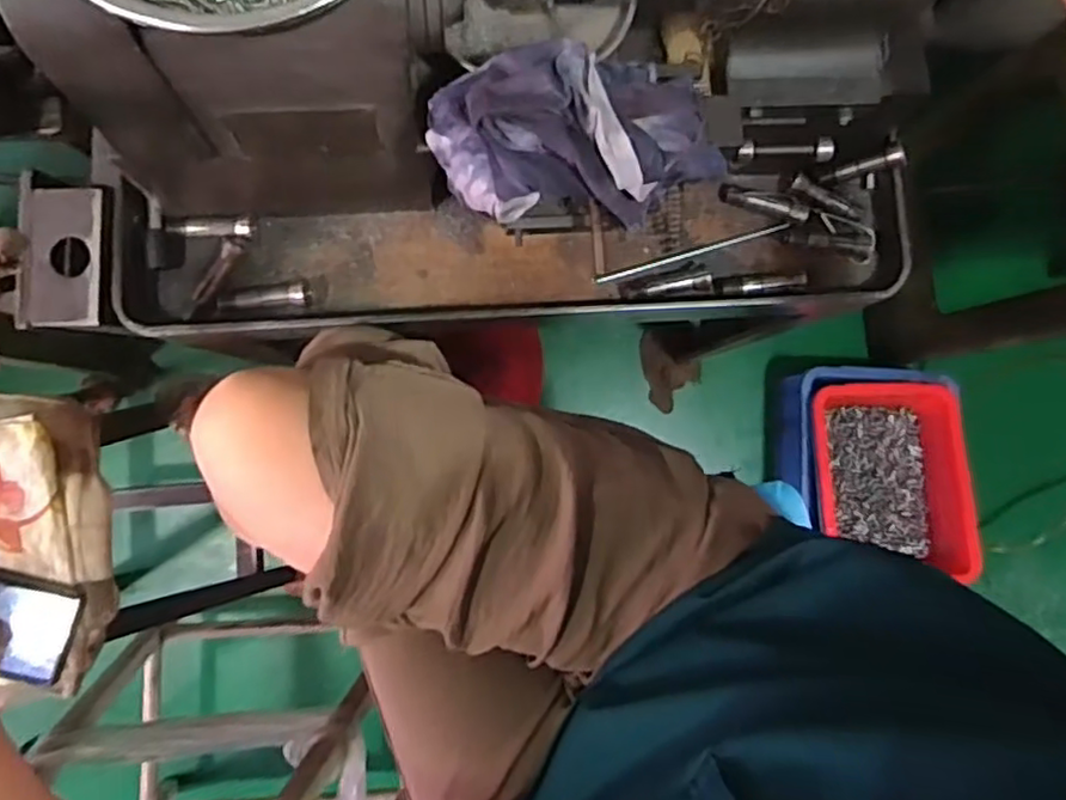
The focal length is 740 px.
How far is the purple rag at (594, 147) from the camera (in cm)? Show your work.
Edge pixels: (427, 145), (722, 154)
Physical size ≈ 18.2 cm
Apparent size = √((722 − 427)² + (154 − 145)²) = 295 px
Distance = focal length × physical size / apparent size = 740 × 18.2 / 295 = 45.7 cm
